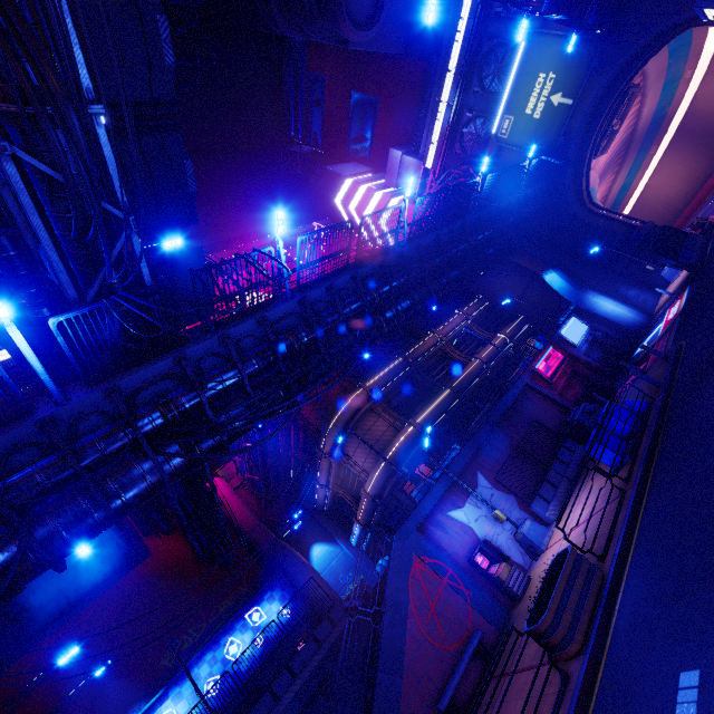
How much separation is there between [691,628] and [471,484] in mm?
11290

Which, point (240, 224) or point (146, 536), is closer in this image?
point (146, 536)

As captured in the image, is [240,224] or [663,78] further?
[240,224]

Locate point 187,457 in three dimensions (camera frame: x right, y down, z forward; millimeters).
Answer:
(-5023, 3000, 10609)

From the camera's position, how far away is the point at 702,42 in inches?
1196

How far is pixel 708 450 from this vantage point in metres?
8.20

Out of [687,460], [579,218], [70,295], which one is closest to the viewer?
[687,460]

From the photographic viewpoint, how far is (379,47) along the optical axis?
40.2 m

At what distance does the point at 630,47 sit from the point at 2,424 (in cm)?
3926

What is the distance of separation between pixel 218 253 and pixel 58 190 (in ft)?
104

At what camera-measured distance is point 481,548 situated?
46.3 ft

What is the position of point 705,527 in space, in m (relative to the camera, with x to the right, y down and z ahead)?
(6.47, 3.16, 6.62)

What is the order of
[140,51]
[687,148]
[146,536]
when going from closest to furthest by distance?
[140,51]
[146,536]
[687,148]

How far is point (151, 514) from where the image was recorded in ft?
80.1

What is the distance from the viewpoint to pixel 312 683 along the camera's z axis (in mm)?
15523

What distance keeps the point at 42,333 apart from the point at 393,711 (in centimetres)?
1698

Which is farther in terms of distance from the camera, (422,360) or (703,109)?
(703,109)

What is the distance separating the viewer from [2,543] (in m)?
8.45

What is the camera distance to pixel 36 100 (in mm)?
6422

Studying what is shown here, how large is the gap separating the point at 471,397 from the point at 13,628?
3318 cm

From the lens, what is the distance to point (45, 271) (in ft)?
35.0

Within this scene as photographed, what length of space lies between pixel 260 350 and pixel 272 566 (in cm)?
2191

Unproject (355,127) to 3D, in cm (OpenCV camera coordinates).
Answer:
(-24, -3343, 5206)
